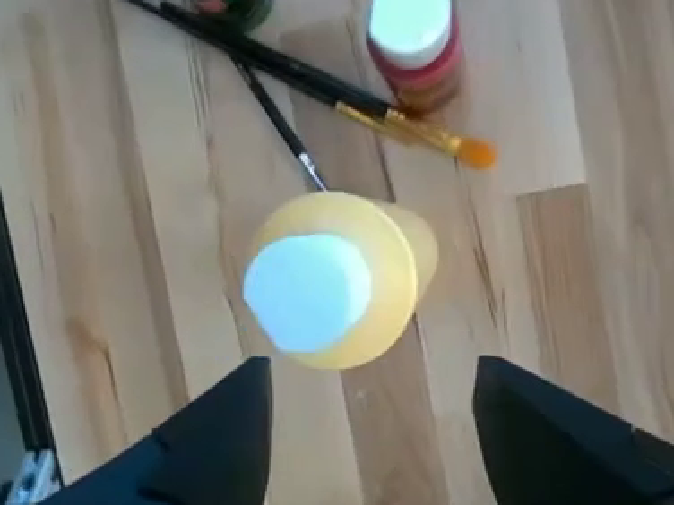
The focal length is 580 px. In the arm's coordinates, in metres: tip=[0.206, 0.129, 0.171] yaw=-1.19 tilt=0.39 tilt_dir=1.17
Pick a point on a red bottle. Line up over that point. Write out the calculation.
Red bottle: pixel (414, 36)
Spot straight below the gripper: (457, 285)
Offset right in the image ≈ -0.007 m
Offset up in the image ≈ 0.089 m
Image right, in the arm's axes = (cos(yaw), sin(yaw)) = (cos(-1.19), sin(-1.19)) = (0.372, -0.928)
Image up, in the arm's axes = (-sin(yaw), cos(yaw)) = (0.928, 0.372)
Move = offset right × image right + offset up × image up = -0.007 × (0.372, -0.928) + 0.089 × (0.928, 0.372) = (0.080, 0.040) m
New position = tip + move = (0.206, 0.129) + (0.080, 0.040) = (0.286, 0.169) m
Length of the move = √(0.080² + 0.040²) = 0.089 m
Lined up already (within 0.02 m)? 0.089 ≥ 0.02, so no
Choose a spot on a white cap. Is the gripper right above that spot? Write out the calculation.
White cap: pixel (334, 287)
Spot straight below the gripper: (457, 285)
Offset right in the image ≈ -0.016 m
Offset up in the image ≈ 0.014 m
Image right, in the arm's axes = (cos(yaw), sin(yaw)) = (cos(-1.19), sin(-1.19)) = (0.372, -0.928)
Image up, in the arm's axes = (-sin(yaw), cos(yaw)) = (0.928, 0.372)
Move = offset right × image right + offset up × image up = -0.016 × (0.372, -0.928) + 0.014 × (0.928, 0.372) = (0.007, 0.020) m
New position = tip + move = (0.206, 0.129) + (0.007, 0.020) = (0.213, 0.149) m
Length of the move = √(0.007² + 0.020²) = 0.021 m
Lined up (within 0.02 m)? 0.021 ≥ 0.02, so no
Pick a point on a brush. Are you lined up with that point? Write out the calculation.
Brush: pixel (334, 90)
Spot straight below the gripper: (457, 285)
Offset right in the image ≈ -0.061 m
Offset up in the image ≈ 0.095 m
Image right, in the arm's axes = (cos(yaw), sin(yaw)) = (cos(-1.19), sin(-1.19)) = (0.372, -0.928)
Image up, in the arm's axes = (-sin(yaw), cos(yaw)) = (0.928, 0.372)
Move = offset right × image right + offset up × image up = -0.061 × (0.372, -0.928) + 0.095 × (0.928, 0.372) = (0.065, 0.092) m
New position = tip + move = (0.206, 0.129) + (0.065, 0.092) = (0.271, 0.221) m
Length of the move = √(0.065² + 0.092²) = 0.113 m
Lined up (within 0.02 m)? 0.113 ≥ 0.02, so no
